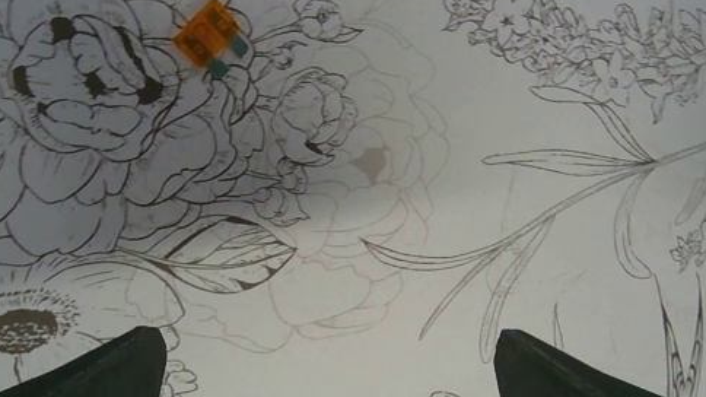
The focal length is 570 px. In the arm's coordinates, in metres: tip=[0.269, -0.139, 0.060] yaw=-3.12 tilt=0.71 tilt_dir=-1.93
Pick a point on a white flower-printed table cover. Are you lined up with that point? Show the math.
White flower-printed table cover: pixel (482, 123)
Spot straight below the gripper: (268, 286)
Gap right in the picture ≈ 0.082 m
Gap up in the picture ≈ 0.056 m
Picture right, in the arm's axes = (cos(yaw), sin(yaw)) = (cos(-3.12), sin(-3.12)) = (-1.000, -0.022)
Picture up, in the arm's axes = (-sin(yaw), cos(yaw)) = (0.022, -1.000)
Move = gap right × picture right + gap up × picture up = 0.082 × (-1.000, -0.022) + 0.056 × (0.022, -1.000) = (-0.081, -0.058) m
Target = tip + move = (0.269, -0.139) + (-0.081, -0.058) = (0.188, -0.197) m
Length of the move = √((-0.081)² + (-0.058)²) = 0.100 m
Lined up (within 0.02 m)? 0.100 ≥ 0.02, so no
